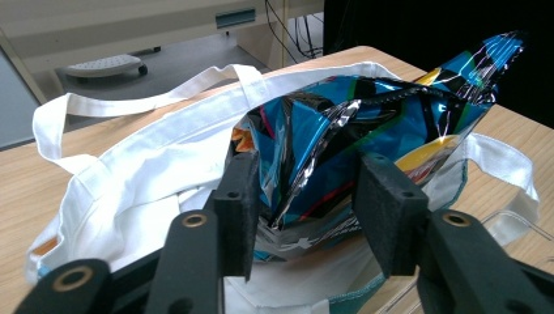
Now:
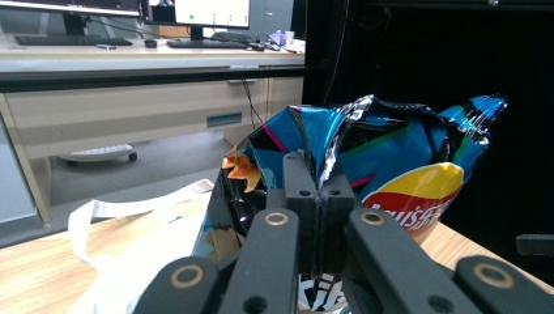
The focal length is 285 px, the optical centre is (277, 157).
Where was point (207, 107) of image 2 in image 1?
[214, 4]
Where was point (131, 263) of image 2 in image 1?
[120, 166]
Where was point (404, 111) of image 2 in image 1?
moved
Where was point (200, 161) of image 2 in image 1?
hidden
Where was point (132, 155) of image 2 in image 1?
[142, 68]
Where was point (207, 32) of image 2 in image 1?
out of view
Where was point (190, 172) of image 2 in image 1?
hidden
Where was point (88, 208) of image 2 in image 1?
[60, 103]
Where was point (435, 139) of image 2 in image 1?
moved
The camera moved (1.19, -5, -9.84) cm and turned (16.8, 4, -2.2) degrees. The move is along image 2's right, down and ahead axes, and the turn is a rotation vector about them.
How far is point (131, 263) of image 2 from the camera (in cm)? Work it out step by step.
In image 1: (120, 166)
Lens distortion: small
With the camera's turn undone = (120, 166) rotated by (-16.8, -4, 2.2) degrees = (82, 248)
Shift in x = 82 − 131 = -49 px
Pixels from centre = 82 − 277 = -195 px
Depth = (focal length × move right − pixels from centre × move ahead) ÷ shift = (285 × 1.19 − (-195) × (-9.84)) ÷ (-49) = (339.15 − 1918.8) ÷ (-49) = -1579.65 ÷ (-49) = 32.2 cm
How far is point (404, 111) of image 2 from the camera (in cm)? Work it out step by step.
In image 1: it moved, so can't triangulate
Depth ≈ 11.1 cm
